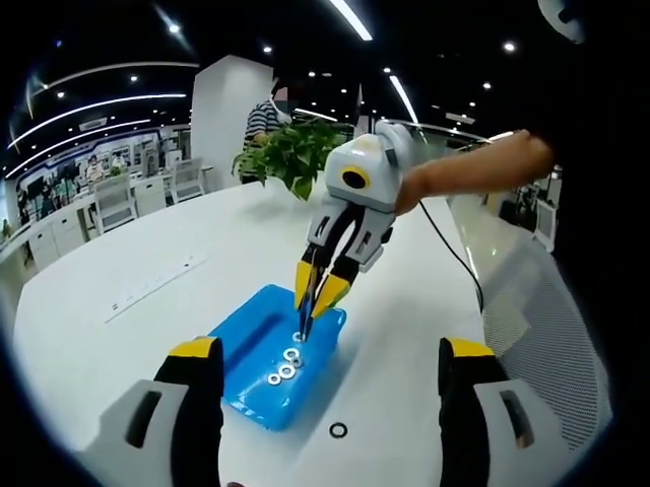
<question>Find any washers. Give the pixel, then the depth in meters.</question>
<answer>x=286, y=366, 0.224 meters</answer>
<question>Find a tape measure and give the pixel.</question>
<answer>I can't see the tape measure here.</answer>
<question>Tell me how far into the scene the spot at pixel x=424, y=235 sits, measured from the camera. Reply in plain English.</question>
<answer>Close to 0.640 meters.</answer>
